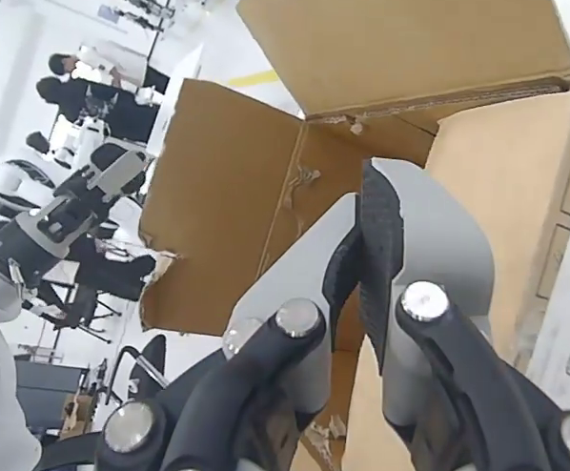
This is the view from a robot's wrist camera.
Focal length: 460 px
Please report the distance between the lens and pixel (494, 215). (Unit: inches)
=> 7.9
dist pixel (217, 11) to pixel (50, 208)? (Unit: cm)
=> 608.2
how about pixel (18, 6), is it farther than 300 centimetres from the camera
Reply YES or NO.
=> YES.
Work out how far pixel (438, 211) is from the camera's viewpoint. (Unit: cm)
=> 9.8
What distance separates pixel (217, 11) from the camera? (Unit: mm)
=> 5795
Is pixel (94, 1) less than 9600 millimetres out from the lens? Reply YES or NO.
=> YES.
